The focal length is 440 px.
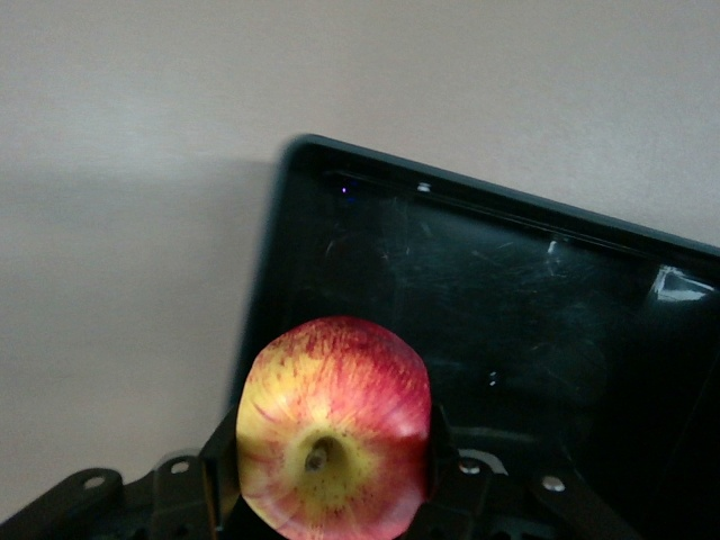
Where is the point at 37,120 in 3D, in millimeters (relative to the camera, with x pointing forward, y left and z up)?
(272, 205, 97)

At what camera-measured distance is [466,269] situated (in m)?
0.287

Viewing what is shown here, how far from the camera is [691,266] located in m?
0.280

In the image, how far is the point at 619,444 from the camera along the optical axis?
1.023 ft

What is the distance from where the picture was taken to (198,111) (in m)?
0.270

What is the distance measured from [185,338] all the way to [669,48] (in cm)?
35.9

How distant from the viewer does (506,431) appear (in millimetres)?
310

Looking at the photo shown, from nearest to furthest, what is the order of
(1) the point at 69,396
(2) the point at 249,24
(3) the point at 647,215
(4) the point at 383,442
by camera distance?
1. (4) the point at 383,442
2. (2) the point at 249,24
3. (3) the point at 647,215
4. (1) the point at 69,396

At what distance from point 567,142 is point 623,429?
0.206 metres

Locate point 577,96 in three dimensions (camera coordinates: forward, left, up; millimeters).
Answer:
(267, -132, 110)

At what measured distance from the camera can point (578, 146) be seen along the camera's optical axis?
27.3 cm

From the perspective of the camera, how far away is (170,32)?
26.1 cm

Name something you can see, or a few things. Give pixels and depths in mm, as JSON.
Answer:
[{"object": "apple", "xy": [335, 430], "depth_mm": 131}]

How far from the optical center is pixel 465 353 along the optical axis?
0.299m

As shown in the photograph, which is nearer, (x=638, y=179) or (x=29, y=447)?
(x=638, y=179)

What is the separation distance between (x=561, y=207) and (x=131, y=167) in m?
0.254

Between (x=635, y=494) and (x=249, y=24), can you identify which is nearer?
(x=249, y=24)

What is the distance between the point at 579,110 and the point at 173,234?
0.888 feet
